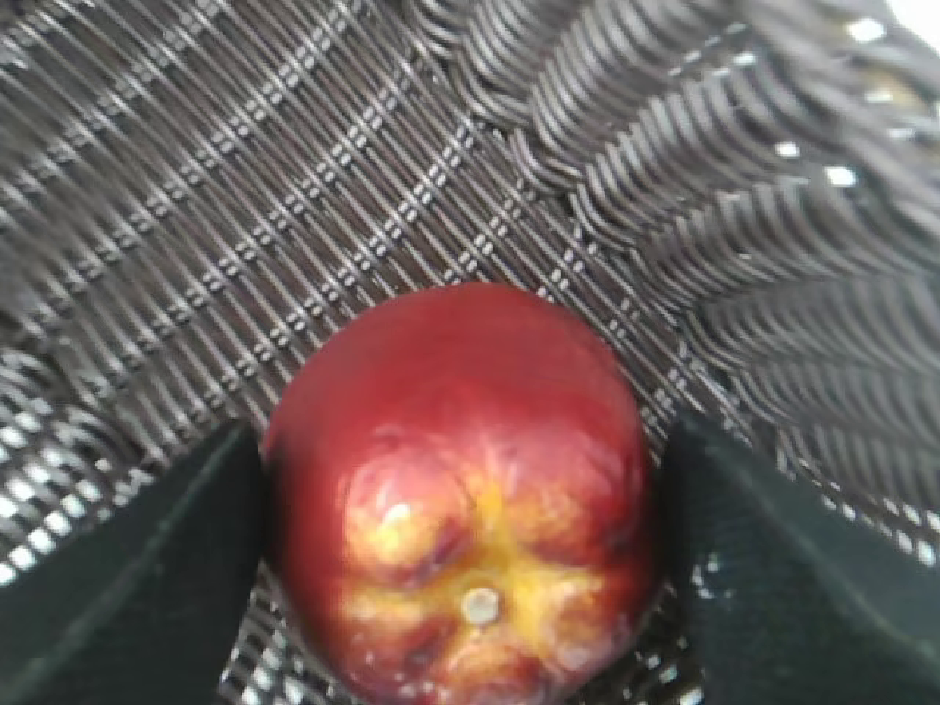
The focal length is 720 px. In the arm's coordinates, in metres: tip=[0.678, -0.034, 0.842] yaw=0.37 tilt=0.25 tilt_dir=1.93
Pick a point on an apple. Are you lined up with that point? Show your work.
Apple: pixel (461, 505)
Where the gripper would land: (466, 477)
Gap right in the picture ≈ -0.002 m
Gap up in the picture ≈ 0.006 m, ignoring height (the point only appears below the landing spot because of the viewpoint)
Picture right, in the arm's axes = (cos(yaw), sin(yaw)) = (cos(0.37), sin(0.37)) = (0.932, 0.362)
Picture up, in the arm's axes = (-sin(yaw), cos(yaw)) = (-0.362, 0.932)
Move = gap right * picture right + gap up * picture up = -0.002 * (0.932, 0.362) + 0.006 * (-0.362, 0.932) = (-0.004, 0.005) m
New position = tip + move = (0.678, -0.034) + (-0.004, 0.005) = (0.674, -0.029) m
Length of the move = sqrt((-0.004)^2 + 0.005^2) = 0.006 m
Lined up (within 0.02 m)? 0.006 < 0.02, so yes
